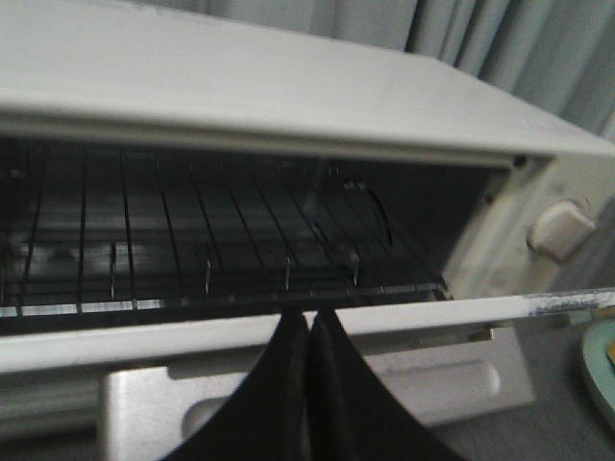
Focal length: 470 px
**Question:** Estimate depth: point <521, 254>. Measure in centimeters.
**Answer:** 28.7

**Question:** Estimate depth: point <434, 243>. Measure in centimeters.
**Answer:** 33.4

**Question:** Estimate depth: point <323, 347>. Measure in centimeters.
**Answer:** 9.2

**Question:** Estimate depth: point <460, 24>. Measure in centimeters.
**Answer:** 54.0

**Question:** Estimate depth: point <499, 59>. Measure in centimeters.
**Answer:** 60.3

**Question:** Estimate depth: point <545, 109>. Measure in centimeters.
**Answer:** 68.3

